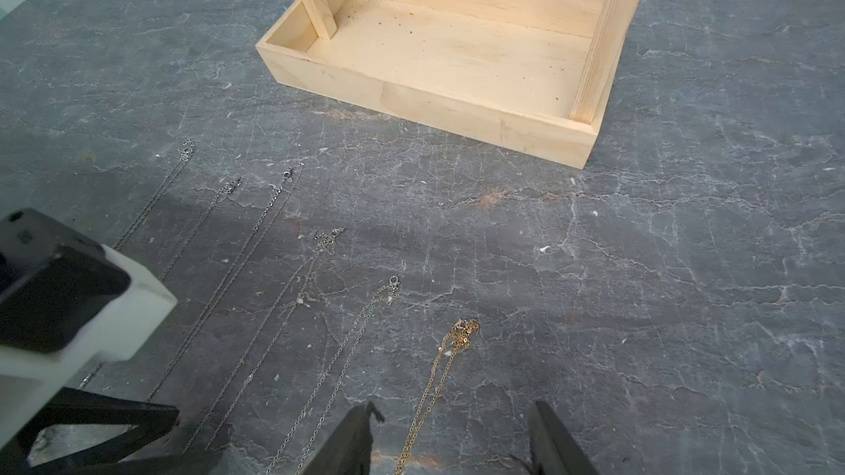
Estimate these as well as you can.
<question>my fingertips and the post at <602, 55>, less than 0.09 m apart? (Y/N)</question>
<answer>N.</answer>
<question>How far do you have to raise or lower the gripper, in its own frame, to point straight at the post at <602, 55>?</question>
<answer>0.094 m up.</answer>
